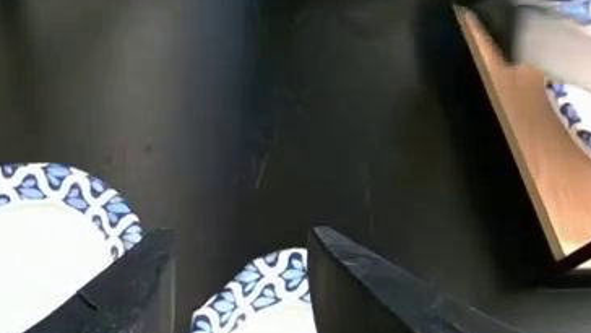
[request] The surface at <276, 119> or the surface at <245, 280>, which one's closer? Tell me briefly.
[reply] Closer: the surface at <245, 280>
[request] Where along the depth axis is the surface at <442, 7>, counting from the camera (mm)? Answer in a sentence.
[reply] It's about 650 mm away.
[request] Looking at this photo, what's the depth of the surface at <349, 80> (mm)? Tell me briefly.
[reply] About 558 mm from the camera.
